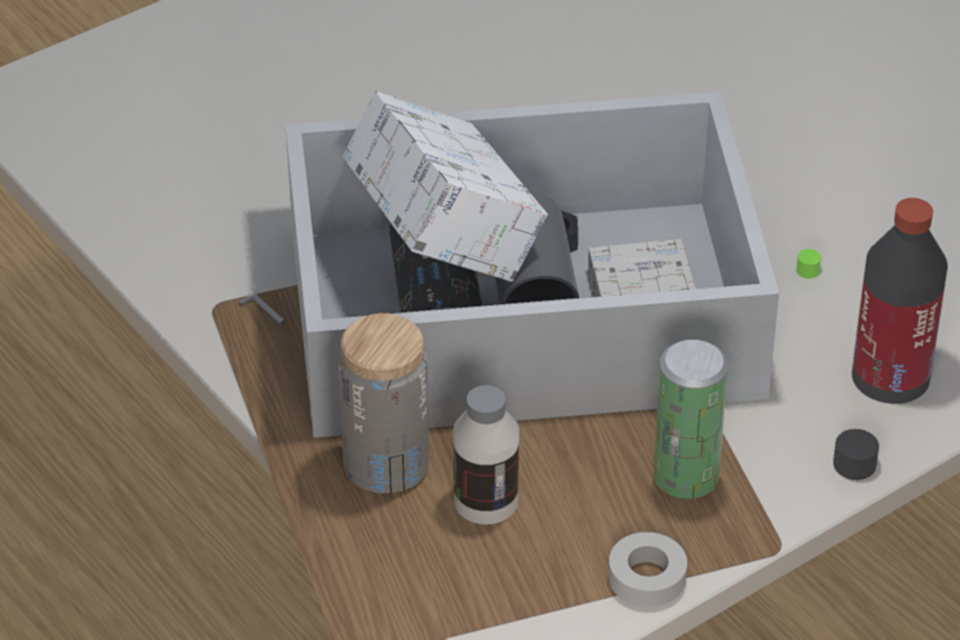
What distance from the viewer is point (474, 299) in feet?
7.543

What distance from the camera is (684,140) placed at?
7.939ft

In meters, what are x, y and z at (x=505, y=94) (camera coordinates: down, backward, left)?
(-0.212, -2.594, -0.024)

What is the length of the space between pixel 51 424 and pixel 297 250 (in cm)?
113.3

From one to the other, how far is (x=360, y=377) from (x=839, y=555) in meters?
1.197

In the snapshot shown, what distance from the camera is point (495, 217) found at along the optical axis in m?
2.224

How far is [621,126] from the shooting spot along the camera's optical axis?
240.0cm

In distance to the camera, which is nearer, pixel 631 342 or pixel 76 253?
pixel 631 342

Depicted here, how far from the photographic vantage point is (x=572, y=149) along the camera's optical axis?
2.412 metres

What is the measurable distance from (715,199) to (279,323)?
0.394 m

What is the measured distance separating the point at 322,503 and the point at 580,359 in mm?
239

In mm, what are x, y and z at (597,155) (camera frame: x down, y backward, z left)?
(-144, -2420, -103)

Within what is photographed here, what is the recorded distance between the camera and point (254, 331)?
7.738 feet

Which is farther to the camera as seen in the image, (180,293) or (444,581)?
(180,293)

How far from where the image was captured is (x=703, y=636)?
3108mm

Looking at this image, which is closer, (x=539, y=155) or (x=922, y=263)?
(x=922, y=263)

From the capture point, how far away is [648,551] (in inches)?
84.99

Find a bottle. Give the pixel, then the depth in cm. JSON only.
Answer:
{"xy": [900, 308], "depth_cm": 222.1}
